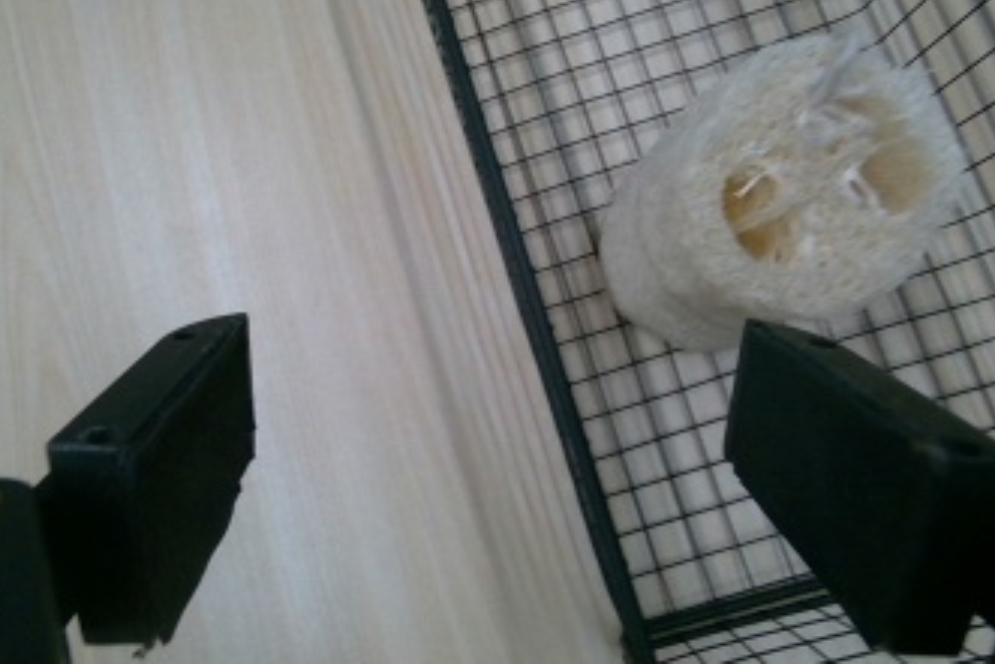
the pale loofah sponge width, estimated (cm): 5.8
the pale loofah sponge span (cm): 9.3
depth to the pale loofah sponge (cm): 14.6
